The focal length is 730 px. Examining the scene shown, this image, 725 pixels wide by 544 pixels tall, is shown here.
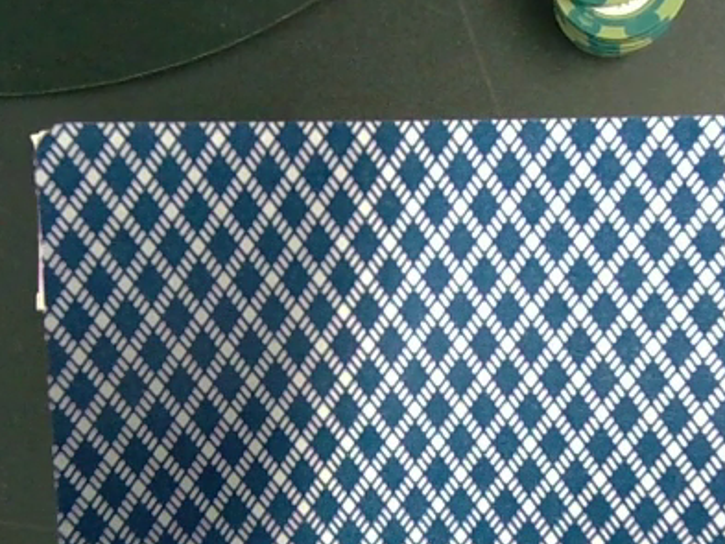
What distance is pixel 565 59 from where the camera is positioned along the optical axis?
0.810 ft

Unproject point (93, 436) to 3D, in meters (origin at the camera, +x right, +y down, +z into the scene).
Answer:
(-0.024, 0.015, 0.066)

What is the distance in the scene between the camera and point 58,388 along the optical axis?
65 mm

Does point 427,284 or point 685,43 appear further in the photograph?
point 685,43

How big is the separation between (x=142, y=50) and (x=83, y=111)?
3.2 cm

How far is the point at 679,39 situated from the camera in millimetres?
240

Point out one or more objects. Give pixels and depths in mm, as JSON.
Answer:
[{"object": "card deck", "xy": [392, 415], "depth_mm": 65}]

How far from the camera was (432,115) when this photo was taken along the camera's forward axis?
255 mm

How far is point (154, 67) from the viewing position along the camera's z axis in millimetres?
271

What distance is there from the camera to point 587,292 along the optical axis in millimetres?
63

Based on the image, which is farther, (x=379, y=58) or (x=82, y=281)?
(x=379, y=58)

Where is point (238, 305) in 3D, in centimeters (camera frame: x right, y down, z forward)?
(-1.1, 0.3, 6.5)

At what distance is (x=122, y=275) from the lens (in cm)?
6.5

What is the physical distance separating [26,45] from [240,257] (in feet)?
0.845

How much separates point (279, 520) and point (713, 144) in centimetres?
5.1

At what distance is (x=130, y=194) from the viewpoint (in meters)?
0.064

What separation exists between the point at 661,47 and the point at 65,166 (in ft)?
0.748
